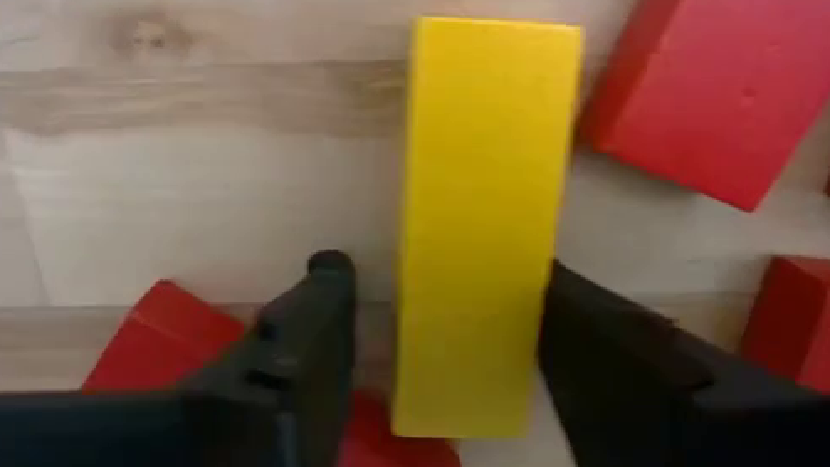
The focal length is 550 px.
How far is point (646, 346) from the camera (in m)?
0.069
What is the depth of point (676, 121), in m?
0.083
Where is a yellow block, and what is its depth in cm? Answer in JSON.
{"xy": [484, 220], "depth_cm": 8.3}
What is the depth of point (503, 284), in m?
0.086
